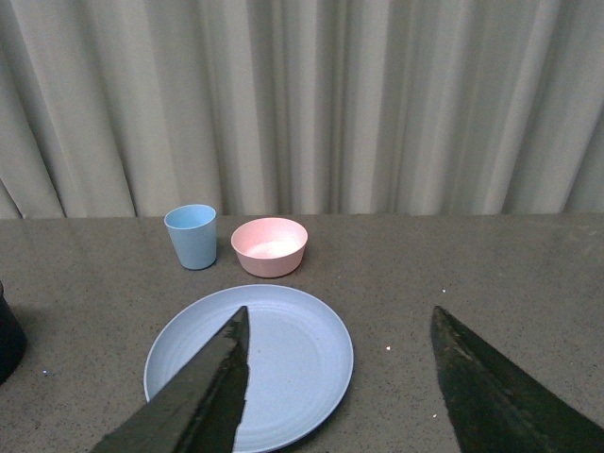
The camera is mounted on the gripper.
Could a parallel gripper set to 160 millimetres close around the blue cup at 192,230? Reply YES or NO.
YES
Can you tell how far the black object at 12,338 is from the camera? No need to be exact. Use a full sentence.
From where the picture was taken, the black object at 12,338 is about 433 millimetres away.
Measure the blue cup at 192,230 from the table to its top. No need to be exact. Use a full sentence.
As it sits, the blue cup at 192,230 is 80 millimetres tall.
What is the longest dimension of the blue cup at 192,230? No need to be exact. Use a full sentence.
The estimate for the length of the blue cup at 192,230 is 103 millimetres.
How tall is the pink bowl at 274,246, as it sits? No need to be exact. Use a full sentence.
The pink bowl at 274,246 stands 44 millimetres high.
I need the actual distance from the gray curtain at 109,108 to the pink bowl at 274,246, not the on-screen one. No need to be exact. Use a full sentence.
The distance separating the gray curtain at 109,108 and the pink bowl at 274,246 is roughly 381 millimetres.
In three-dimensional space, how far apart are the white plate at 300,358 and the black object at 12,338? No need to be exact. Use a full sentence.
Measured in 3D, the distance from the white plate at 300,358 to the black object at 12,338 is 336 millimetres.
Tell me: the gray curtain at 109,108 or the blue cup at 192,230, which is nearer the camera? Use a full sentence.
Measured from the camera, the closer of the gray curtain at 109,108 and the blue cup at 192,230 is the blue cup.
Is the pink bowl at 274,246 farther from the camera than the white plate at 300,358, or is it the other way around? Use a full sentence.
Between the pink bowl at 274,246 and the white plate at 300,358, the greater distance from the camera belongs to the pink bowl.
